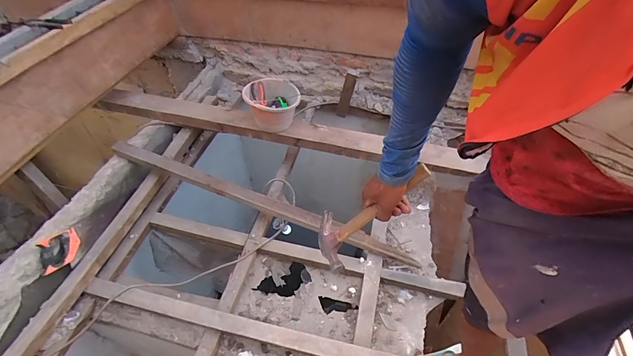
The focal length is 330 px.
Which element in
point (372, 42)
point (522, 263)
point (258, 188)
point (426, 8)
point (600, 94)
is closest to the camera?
point (600, 94)

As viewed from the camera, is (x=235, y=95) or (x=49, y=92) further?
(x=235, y=95)

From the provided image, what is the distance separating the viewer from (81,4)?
1.595 meters

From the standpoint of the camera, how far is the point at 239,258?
1.318 meters

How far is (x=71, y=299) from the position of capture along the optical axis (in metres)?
1.176

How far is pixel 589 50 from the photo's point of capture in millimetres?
177

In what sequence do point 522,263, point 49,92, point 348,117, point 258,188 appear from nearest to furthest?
point 522,263
point 49,92
point 348,117
point 258,188

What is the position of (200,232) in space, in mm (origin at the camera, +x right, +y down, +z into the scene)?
(-489, 231, 1405)

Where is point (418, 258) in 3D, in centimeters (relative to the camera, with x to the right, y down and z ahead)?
(41.6, 32.7, 136.0)

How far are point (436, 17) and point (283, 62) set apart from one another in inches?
66.35

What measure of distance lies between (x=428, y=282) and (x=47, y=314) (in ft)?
4.392

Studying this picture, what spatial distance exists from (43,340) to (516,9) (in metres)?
1.495

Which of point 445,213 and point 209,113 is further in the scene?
point 445,213

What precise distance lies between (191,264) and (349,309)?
792mm

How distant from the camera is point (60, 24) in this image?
1.298 meters

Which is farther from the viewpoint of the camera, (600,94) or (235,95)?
(235,95)

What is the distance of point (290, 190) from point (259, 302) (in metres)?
0.524

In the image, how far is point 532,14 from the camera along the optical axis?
0.654ft

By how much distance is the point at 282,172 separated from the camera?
1.583 meters

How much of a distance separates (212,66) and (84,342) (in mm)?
1537

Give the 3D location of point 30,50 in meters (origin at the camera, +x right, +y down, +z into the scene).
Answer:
(-1.069, -0.474, 1.242)

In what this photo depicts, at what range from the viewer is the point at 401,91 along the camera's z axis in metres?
0.477

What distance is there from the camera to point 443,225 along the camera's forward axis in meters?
2.315
